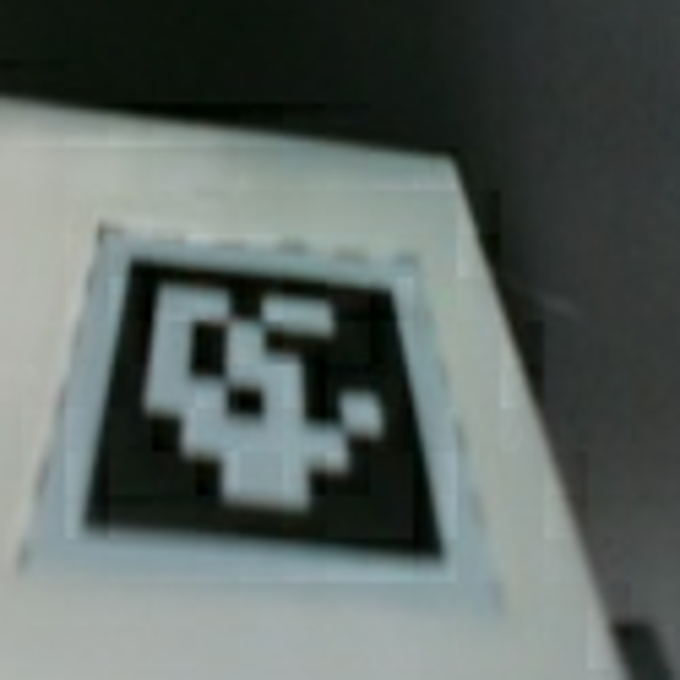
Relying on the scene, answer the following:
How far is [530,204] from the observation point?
0.279ft

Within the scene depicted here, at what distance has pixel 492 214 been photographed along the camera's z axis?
8.5 centimetres

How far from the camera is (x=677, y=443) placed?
0.093 meters

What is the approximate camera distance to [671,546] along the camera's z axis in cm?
9.7

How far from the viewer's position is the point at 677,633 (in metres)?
0.100

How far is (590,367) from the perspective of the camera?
0.296ft

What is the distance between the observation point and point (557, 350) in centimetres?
8.9

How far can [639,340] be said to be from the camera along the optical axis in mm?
90
